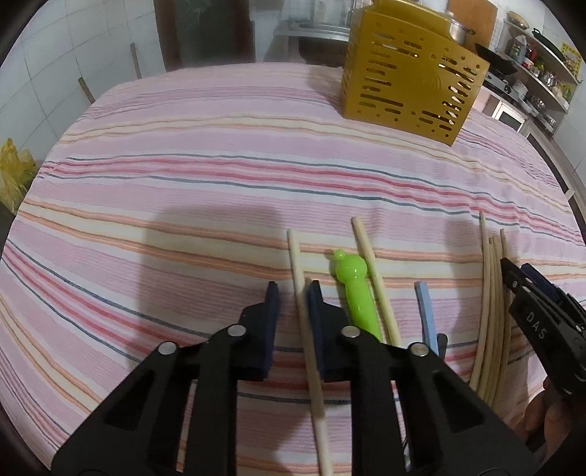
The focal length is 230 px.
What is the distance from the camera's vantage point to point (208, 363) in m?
0.060

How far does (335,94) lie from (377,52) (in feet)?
0.332

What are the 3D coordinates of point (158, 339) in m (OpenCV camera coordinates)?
(-0.077, 0.061, 0.103)

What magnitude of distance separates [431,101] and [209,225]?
0.256 metres

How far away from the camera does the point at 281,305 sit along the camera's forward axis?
0.121 m

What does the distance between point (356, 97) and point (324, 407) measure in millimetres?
267

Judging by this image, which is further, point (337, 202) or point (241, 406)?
point (337, 202)

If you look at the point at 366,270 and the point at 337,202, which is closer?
the point at 366,270

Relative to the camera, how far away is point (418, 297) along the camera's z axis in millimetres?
124

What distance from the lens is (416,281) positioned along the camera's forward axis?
13.0cm

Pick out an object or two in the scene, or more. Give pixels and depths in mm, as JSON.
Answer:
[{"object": "yellow holder", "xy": [410, 73], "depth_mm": 164}]

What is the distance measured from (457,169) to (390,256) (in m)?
0.152

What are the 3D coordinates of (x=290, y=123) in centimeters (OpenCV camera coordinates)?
(-0.2, -10.9, 20.7)

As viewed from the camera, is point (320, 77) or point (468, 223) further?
point (320, 77)

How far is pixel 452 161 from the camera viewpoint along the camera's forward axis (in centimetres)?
20.0

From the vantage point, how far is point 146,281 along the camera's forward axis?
120mm

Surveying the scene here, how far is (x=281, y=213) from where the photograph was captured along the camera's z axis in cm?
15.3

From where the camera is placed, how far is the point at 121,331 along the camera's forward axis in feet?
0.332
